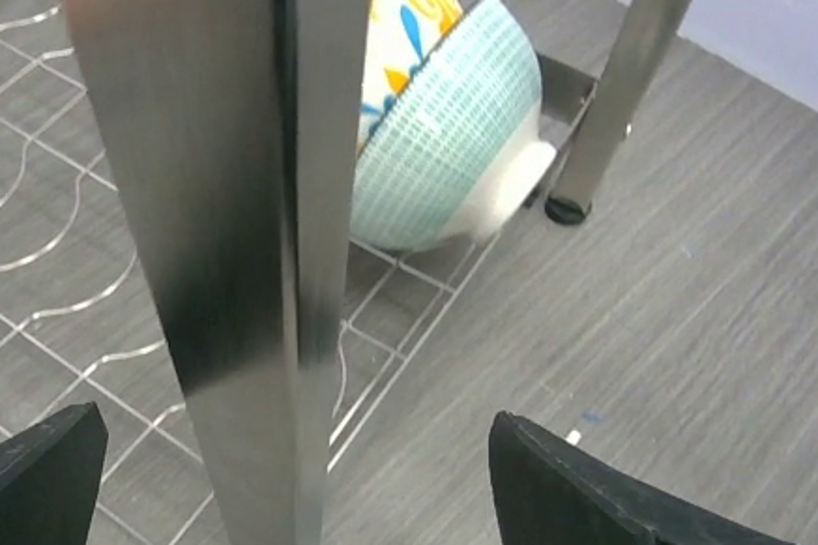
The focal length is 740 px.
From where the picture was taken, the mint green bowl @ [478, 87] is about 25.8cm away.
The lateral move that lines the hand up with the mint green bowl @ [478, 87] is 6.3cm to the right.
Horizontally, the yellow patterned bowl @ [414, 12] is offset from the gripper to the right.
